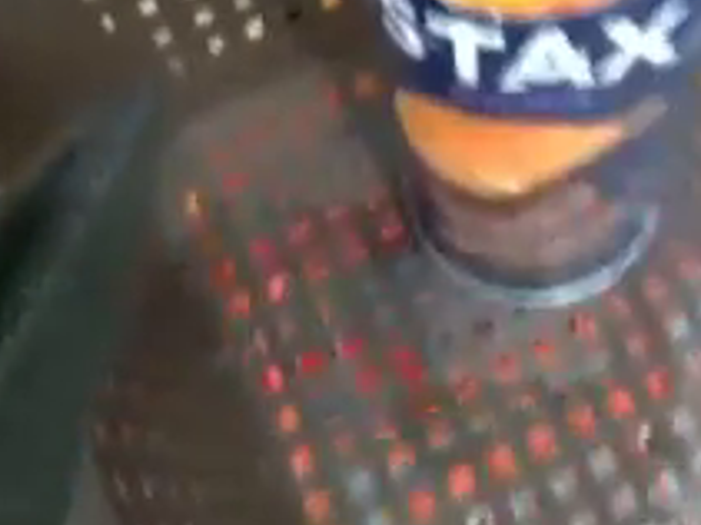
Say the depth of the spot at pixel (410, 407). Answer in cm. Just the number. 27.8
From the camera, how far is the spot at pixel (423, 433)? Answer in cm. Just the number. 27.6
Could you estimate how far the spot at pixel (602, 137) is from the camera? Answer in cm. Just the number. 18.3
Guess how far the spot at pixel (234, 327) is from the lens. Answer in cm. Just the number. 28.1
Estimate how far the spot at pixel (410, 407) lies from the spot at pixel (234, 327) in the physical scene. Answer in cm. Just the number. 4.8
does the camera sit more than 50 cm from the spot at pixel (466, 277)
Answer yes or no. no
